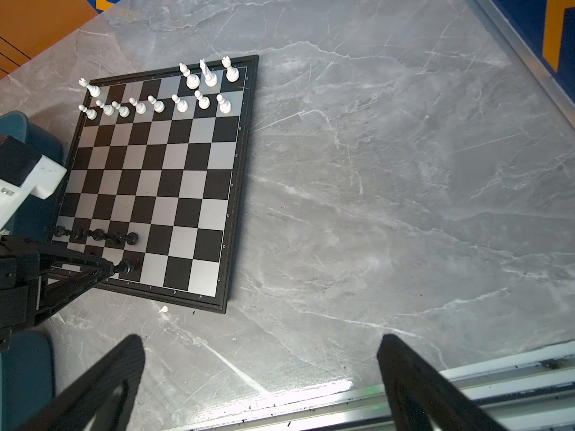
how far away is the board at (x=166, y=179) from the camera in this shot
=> 12.3 inches
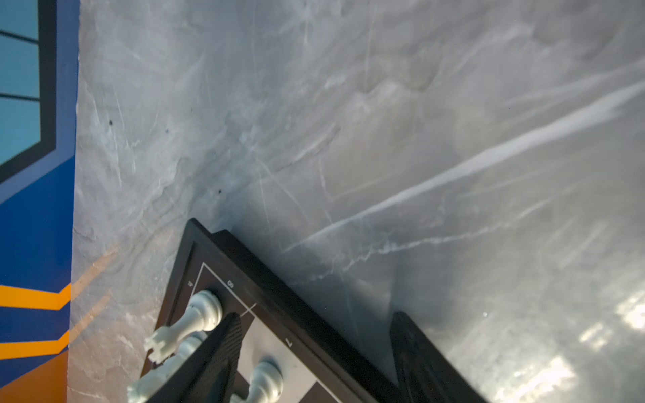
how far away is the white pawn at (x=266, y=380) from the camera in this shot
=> 4.1 inches
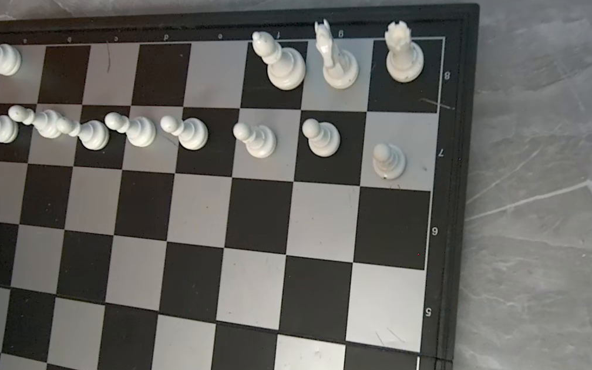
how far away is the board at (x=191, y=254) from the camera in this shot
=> 9.0 inches
